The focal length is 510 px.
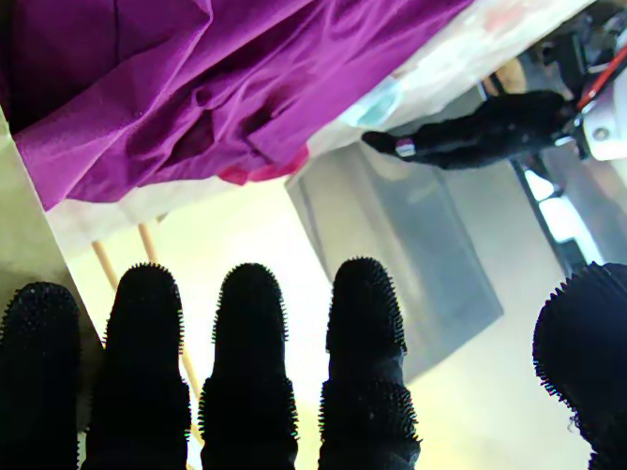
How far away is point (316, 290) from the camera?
77.4 centimetres

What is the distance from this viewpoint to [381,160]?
0.919m

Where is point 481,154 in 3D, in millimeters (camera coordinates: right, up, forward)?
(151, 73, 502)

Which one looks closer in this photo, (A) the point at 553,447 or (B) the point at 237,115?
(B) the point at 237,115

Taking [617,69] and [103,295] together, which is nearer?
[617,69]

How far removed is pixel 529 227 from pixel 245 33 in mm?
968

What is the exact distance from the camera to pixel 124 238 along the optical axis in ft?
2.026

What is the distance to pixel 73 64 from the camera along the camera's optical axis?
162 millimetres

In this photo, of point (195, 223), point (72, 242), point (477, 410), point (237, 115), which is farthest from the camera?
point (477, 410)

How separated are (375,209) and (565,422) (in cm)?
56.0

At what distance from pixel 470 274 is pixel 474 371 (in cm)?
17.3

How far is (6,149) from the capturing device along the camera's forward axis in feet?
0.406

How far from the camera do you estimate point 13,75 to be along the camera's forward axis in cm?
16.7

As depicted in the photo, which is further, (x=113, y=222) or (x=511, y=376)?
(x=511, y=376)

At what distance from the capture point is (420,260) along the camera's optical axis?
916 mm

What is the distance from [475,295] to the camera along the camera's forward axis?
97.6 cm

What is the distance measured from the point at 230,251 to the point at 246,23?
481 millimetres

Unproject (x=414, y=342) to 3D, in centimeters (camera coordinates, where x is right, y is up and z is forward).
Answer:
(16.3, -17.8, 86.3)

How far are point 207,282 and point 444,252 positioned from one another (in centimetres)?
47.0

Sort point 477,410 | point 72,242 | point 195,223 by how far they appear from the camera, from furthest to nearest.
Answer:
point 477,410 > point 195,223 > point 72,242

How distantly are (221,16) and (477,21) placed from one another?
0.398 m

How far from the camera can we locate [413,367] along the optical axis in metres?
0.847

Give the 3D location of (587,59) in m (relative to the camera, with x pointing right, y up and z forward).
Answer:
(0.216, 0.139, 0.454)
